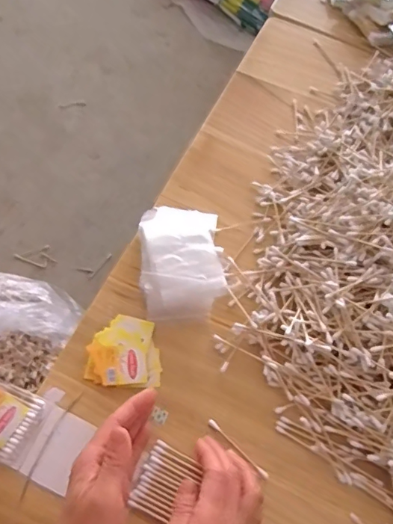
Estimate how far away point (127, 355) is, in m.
0.448
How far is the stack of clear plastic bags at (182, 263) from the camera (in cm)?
48.9
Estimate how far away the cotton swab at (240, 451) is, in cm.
42.6
